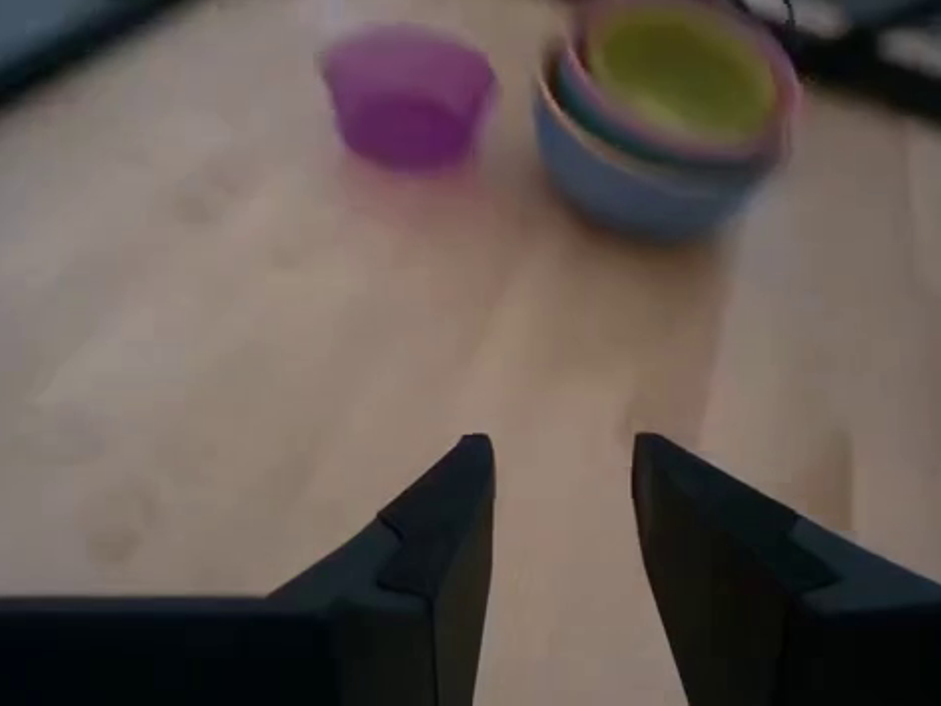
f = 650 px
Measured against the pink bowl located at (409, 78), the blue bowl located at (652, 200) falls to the right in the image.
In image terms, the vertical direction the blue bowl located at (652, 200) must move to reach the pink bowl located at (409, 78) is up.
